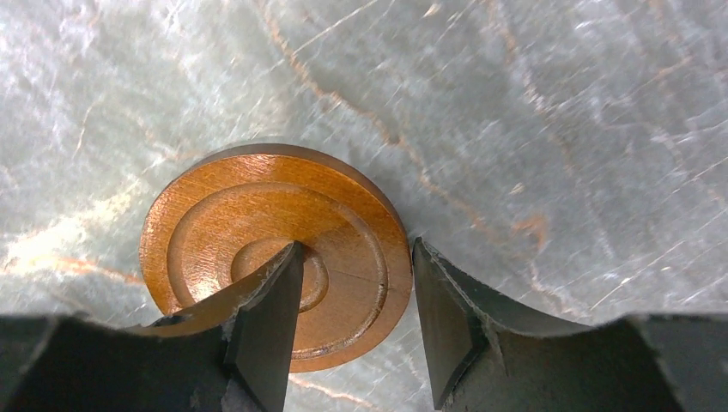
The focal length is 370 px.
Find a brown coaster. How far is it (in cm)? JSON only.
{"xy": [266, 195], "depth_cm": 14.1}
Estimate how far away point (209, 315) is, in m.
0.076
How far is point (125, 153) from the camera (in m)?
0.138
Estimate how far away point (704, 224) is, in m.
0.152
